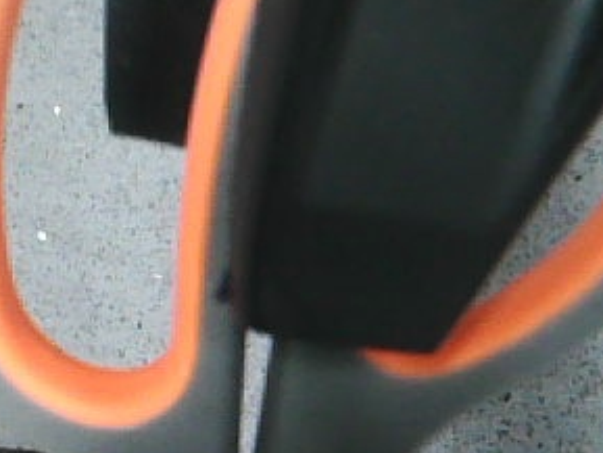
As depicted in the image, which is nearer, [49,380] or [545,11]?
[545,11]

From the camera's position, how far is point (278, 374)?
0.332 ft

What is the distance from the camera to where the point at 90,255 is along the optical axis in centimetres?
44.4

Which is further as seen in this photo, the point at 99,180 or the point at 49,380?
the point at 99,180

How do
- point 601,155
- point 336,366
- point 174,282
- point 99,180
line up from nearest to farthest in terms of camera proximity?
point 336,366, point 601,155, point 174,282, point 99,180

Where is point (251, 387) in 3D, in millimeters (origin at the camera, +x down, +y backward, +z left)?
(48, -306, 15)

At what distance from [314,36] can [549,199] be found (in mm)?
290

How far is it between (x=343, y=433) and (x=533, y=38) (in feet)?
0.151

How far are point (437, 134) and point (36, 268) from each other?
39.7cm

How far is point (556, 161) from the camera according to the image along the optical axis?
0.083m

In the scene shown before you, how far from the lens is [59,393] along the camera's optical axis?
10.0 cm

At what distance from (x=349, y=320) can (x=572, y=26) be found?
0.032 metres

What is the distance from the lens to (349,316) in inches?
3.64

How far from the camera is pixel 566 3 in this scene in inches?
2.94

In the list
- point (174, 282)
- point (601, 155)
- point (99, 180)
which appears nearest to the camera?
point (601, 155)

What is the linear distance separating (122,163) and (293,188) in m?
0.375

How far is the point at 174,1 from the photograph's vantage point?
0.125 meters

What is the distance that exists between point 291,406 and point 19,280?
14.83 inches

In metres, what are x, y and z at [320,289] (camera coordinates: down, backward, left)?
(0.005, -0.090, -0.002)

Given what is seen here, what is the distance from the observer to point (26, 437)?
0.105 metres

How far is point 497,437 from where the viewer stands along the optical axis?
1.149 ft

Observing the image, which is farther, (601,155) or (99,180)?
(99,180)

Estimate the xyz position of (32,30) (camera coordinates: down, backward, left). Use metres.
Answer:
(-0.094, -0.492, 0.129)
